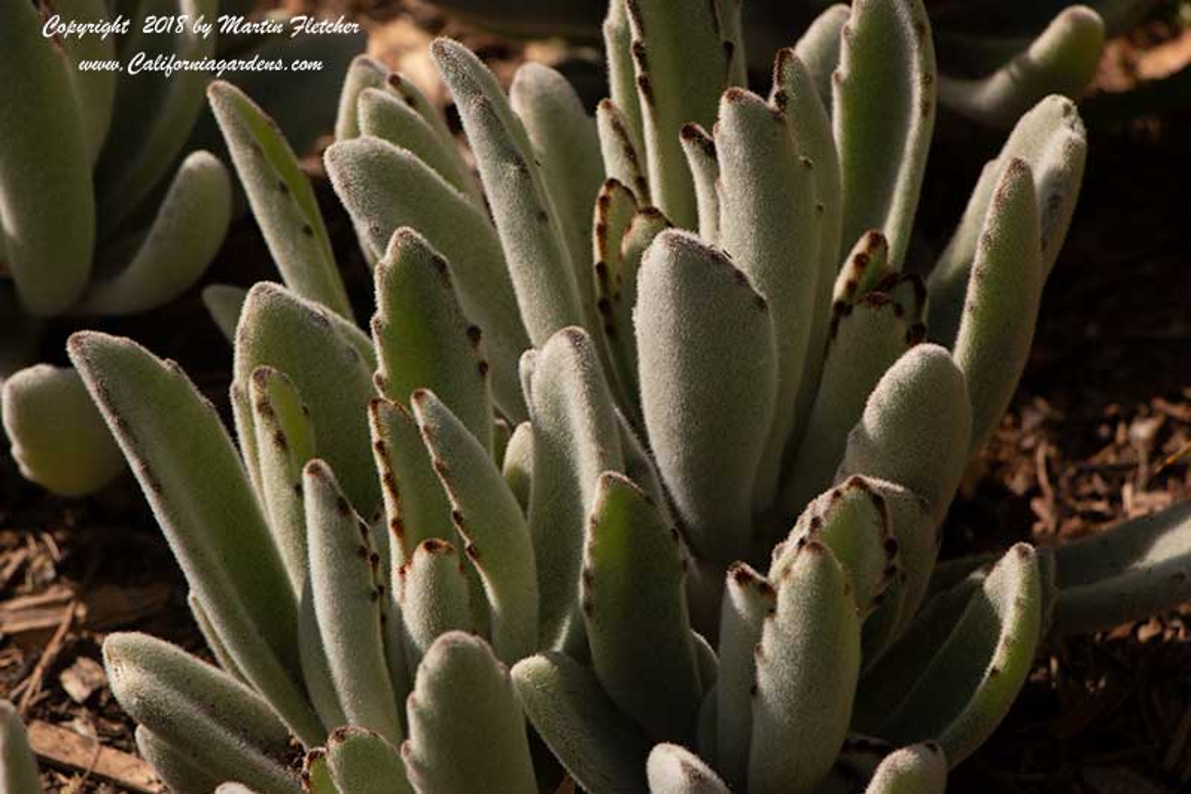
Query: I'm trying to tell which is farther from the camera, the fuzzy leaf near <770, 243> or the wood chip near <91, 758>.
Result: wood chip
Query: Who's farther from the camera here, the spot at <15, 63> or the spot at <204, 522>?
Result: spot at <15, 63>
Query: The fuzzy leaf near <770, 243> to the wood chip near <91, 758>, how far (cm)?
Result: 15.0
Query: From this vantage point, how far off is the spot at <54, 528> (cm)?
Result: 49.8
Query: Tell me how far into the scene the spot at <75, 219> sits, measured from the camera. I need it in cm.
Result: 46.8
